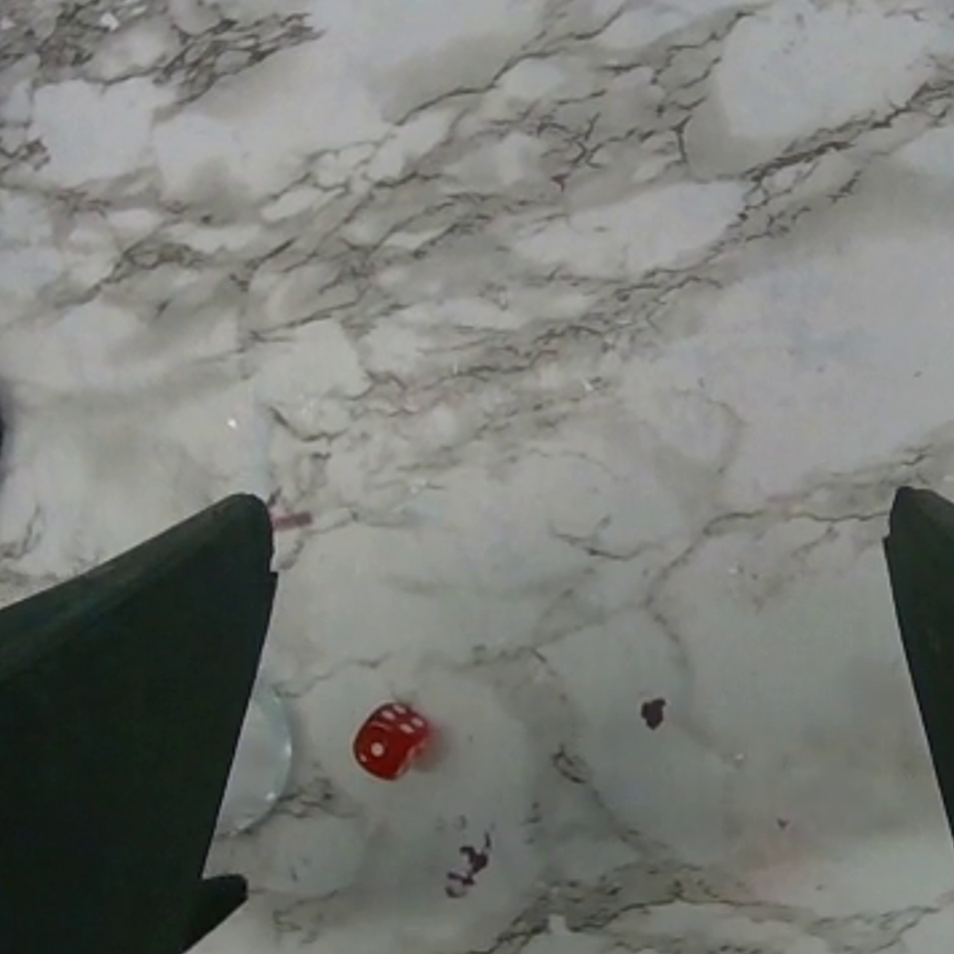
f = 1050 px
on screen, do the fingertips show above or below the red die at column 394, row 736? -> Above.
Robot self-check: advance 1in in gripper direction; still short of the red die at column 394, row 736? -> Yes.
